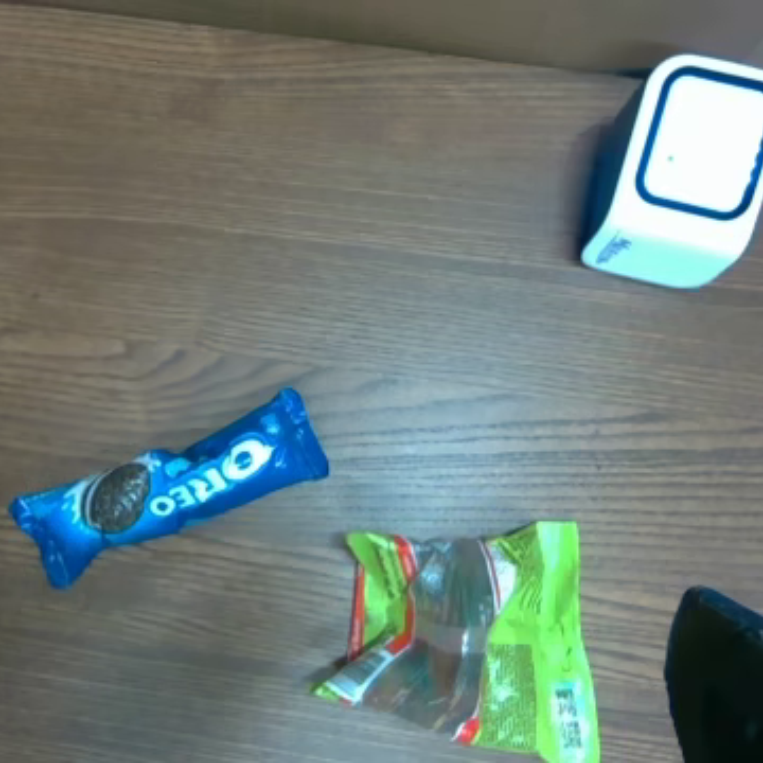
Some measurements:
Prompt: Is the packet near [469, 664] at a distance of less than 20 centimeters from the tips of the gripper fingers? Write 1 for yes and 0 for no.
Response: 0

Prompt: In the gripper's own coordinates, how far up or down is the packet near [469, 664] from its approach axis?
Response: 24.0 centimeters down

